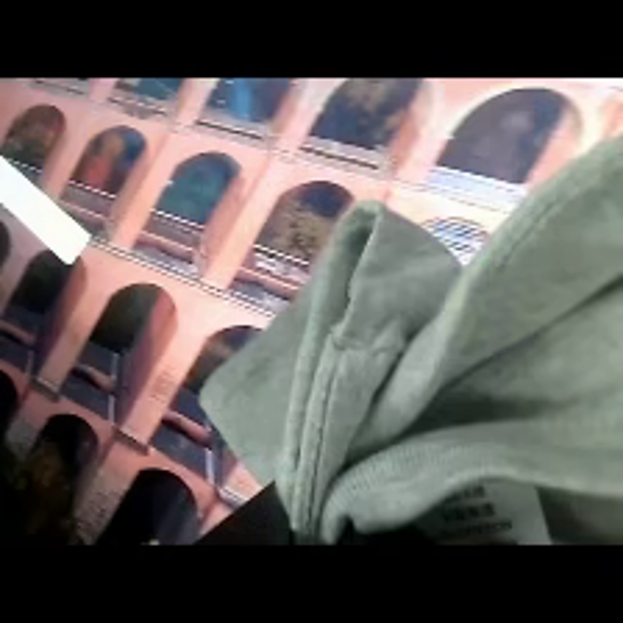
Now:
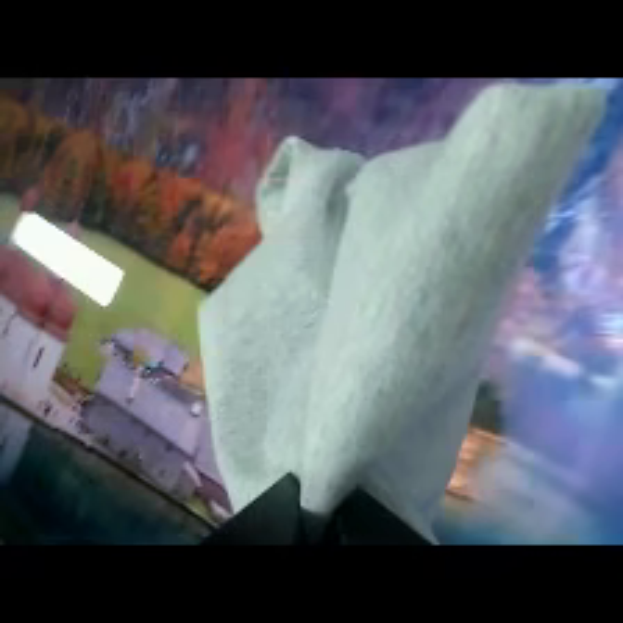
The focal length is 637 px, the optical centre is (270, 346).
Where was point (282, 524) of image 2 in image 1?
on the gripper
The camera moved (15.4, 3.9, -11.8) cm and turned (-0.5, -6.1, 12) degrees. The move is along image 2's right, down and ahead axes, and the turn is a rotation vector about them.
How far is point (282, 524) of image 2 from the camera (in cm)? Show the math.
Match in image 1: it moves with the camera, so can't triangulate
Depth ≈ 12.5 cm
